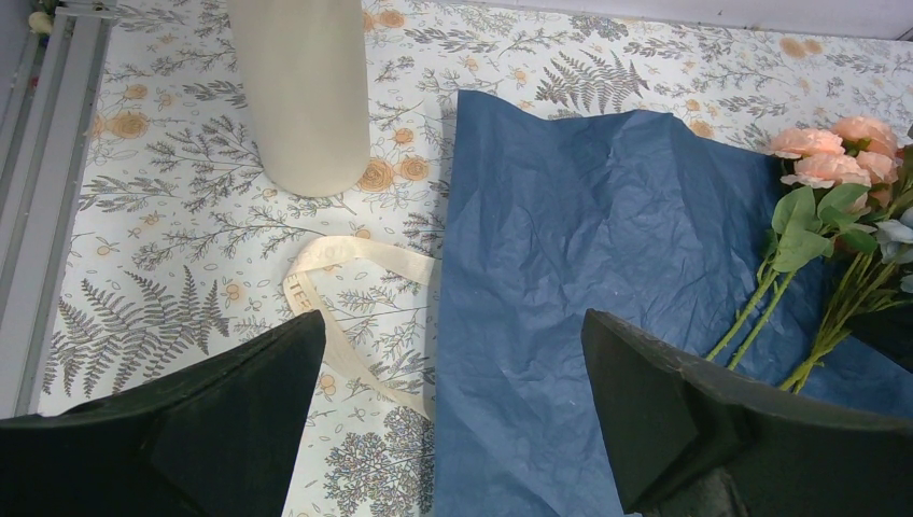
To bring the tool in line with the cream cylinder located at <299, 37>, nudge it left.
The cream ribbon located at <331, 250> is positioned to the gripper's left.
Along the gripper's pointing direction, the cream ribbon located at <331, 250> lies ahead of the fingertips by 17.3 centimeters.
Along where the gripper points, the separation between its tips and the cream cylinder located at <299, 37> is 19.0 centimeters.
